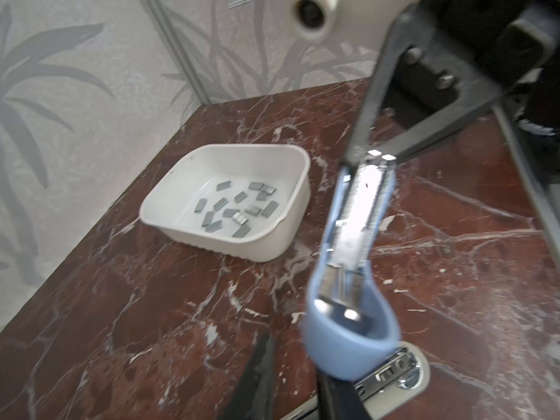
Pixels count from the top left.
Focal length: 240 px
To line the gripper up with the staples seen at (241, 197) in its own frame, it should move 9 cm left and 7 cm down.
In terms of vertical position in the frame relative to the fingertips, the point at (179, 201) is further up.
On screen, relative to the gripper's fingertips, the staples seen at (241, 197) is higher.
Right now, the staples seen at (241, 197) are 32 cm from the gripper tips.
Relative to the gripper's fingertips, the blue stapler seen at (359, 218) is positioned 3 cm right, 3 cm up and 4 cm forward.
